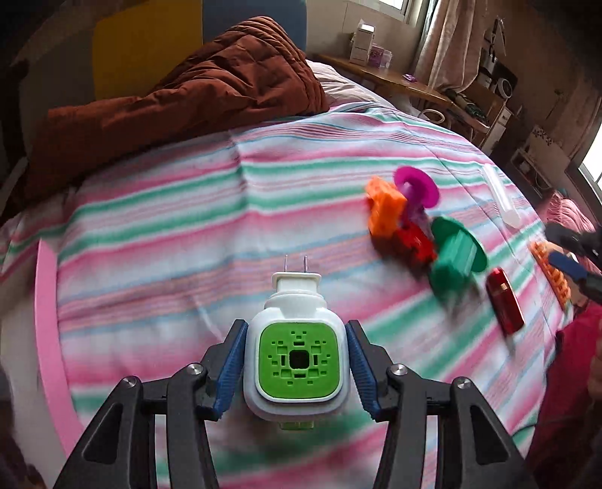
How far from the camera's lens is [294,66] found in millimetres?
285

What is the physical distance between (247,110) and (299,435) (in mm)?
340

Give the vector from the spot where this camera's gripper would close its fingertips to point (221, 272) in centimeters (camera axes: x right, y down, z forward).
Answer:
(-5.1, -2.8, 2.5)

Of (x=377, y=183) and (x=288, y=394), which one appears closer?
(x=288, y=394)

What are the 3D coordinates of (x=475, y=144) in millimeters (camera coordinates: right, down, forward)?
(1490, -986, 1302)

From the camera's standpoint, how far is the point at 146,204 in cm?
18.1

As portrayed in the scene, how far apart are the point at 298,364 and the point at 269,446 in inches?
2.47

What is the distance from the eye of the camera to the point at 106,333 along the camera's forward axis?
11.5cm

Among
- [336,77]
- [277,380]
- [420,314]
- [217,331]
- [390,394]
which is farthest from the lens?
[336,77]

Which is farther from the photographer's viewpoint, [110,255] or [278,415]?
[110,255]

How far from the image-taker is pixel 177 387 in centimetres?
6.1

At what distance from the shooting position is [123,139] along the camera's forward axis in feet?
0.604

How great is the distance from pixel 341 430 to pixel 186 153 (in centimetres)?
29.8

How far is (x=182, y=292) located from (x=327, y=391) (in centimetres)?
11.2

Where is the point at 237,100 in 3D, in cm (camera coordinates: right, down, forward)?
(-7.5, -21.1, 24.0)

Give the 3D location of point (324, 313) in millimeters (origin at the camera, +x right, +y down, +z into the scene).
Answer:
(13, 24, 104)

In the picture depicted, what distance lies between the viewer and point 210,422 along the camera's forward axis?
10.2 cm

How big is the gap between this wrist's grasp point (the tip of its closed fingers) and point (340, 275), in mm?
58

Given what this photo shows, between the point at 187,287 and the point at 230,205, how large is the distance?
82mm

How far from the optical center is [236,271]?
15.7 centimetres

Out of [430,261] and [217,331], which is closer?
[217,331]

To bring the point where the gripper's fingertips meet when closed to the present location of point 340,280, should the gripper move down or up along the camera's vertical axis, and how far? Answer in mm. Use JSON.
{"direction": "up", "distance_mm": 22}

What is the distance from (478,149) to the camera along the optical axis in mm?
423

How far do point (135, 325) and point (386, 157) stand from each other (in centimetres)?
33.6

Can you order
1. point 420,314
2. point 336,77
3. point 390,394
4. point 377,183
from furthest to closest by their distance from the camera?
1. point 336,77
2. point 377,183
3. point 420,314
4. point 390,394

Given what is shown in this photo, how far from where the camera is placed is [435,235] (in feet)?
0.658

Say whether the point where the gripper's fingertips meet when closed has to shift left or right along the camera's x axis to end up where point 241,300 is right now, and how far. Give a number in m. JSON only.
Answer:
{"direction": "left", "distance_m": 0.035}
